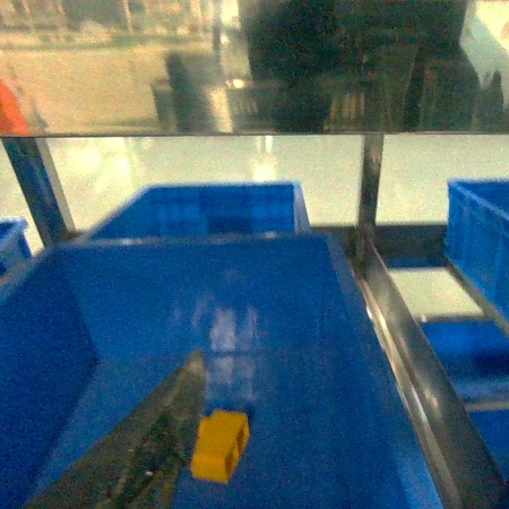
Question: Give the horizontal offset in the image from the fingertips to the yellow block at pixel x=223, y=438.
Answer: That's 104mm to the left.

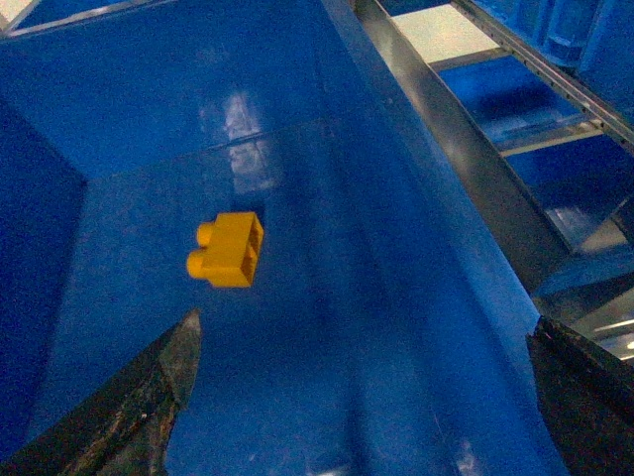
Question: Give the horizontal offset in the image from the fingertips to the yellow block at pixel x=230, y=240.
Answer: That's 93mm to the left.

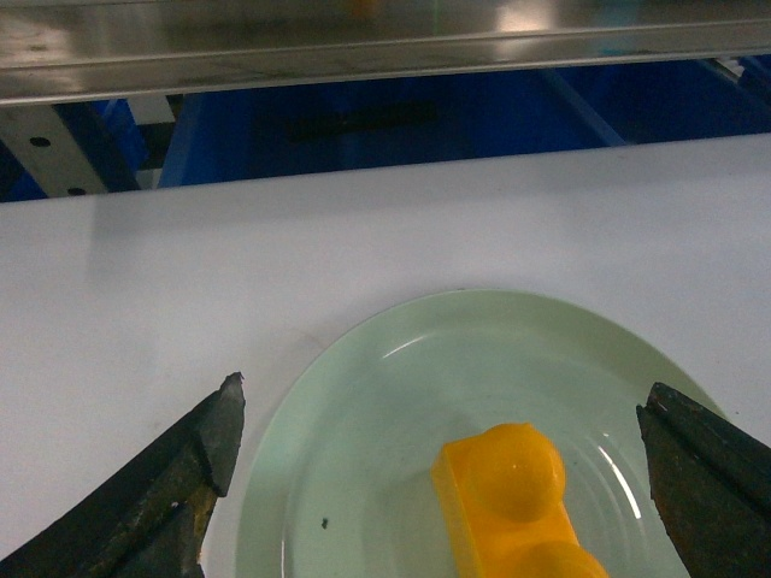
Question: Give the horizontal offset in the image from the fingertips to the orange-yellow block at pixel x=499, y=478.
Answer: That's 19mm to the right.

